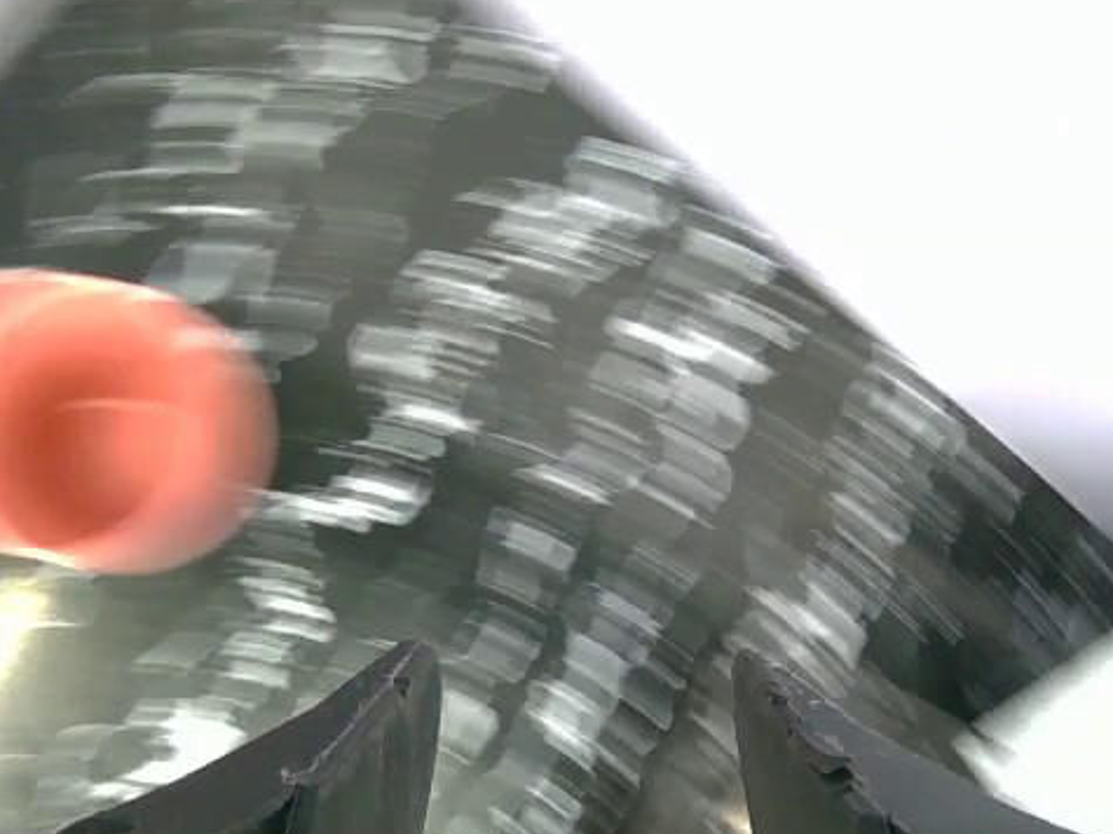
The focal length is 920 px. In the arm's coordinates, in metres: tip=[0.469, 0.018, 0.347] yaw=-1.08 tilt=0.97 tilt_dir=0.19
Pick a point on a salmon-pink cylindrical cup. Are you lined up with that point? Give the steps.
Salmon-pink cylindrical cup: pixel (62, 418)
Going straight down, the gripper lands at: (322, 599)
Offset right in the image ≈ -0.099 m
Offset up in the image ≈ 0.061 m
Image right, in the arm's axes = (cos(yaw), sin(yaw)) = (cos(-1.08), sin(-1.08)) = (0.471, -0.882)
Image up, in the arm's axes = (-sin(yaw), cos(yaw)) = (0.882, 0.471)
Move = offset right × image right + offset up × image up = -0.099 × (0.471, -0.882) + 0.061 × (0.882, 0.471) = (0.007, 0.116) m
New position = tip + move = (0.469, 0.018) + (0.007, 0.116) = (0.476, 0.134) m
Distance to move = √(0.007² + 0.116²) = 0.116 m
Lined up (within 0.02 m)? 0.116 ≥ 0.02, so no
